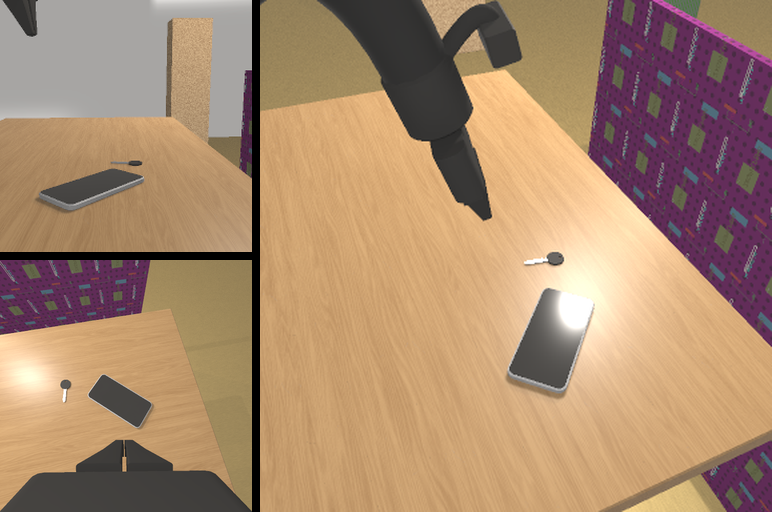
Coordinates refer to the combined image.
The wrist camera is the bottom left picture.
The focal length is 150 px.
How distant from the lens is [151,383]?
0.39 meters

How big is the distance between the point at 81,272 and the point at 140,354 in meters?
0.42

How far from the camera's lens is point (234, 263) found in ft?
5.58

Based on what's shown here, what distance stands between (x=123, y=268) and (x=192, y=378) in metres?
0.50

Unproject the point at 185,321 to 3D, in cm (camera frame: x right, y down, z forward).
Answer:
(58.0, -63.5, 146.8)

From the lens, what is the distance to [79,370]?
0.39 meters

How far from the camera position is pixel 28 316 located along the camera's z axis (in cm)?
69.1

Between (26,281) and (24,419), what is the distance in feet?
1.69

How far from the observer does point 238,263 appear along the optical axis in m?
1.71

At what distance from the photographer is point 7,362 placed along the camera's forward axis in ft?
1.29

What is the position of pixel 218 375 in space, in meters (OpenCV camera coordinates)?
(0.812, -0.090, 1.321)

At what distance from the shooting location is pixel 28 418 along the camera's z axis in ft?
1.17

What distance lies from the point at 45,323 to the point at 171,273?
154.8 centimetres

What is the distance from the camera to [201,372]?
1.32 metres

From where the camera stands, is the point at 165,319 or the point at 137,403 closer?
the point at 137,403

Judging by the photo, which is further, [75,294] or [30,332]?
[75,294]
